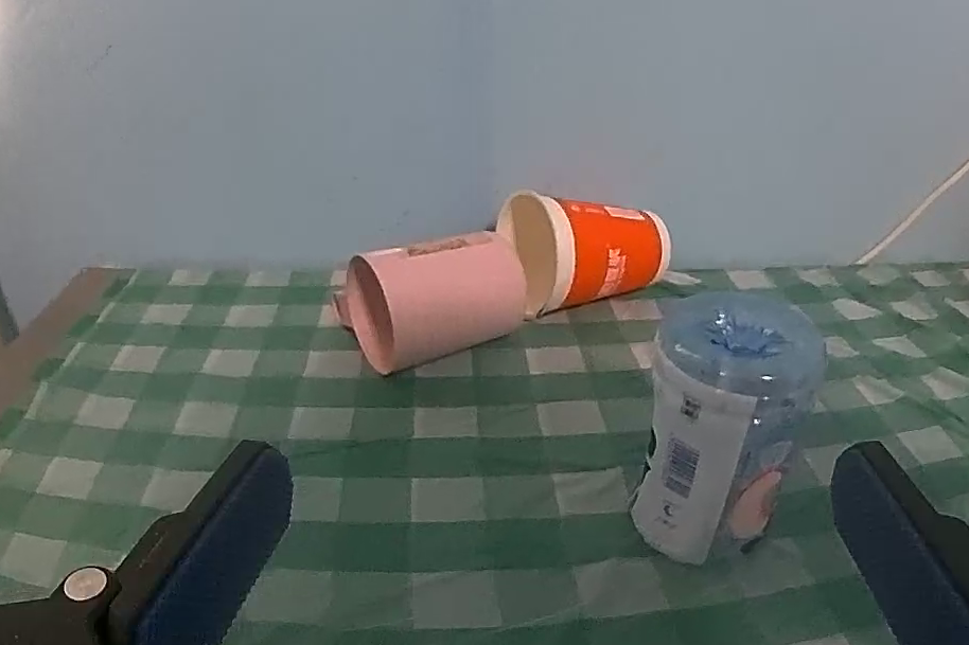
> Horizontally in the camera view, the space between the pink cup at (417, 302) and the orange cup at (576, 250) lies on which side of the orange cup at (576, 250), right or left?
Left
> If this photo were flipped vertically, which side of the pink cup at (417, 302) would the orange cup at (576, 250) appear on, right or left?
Right
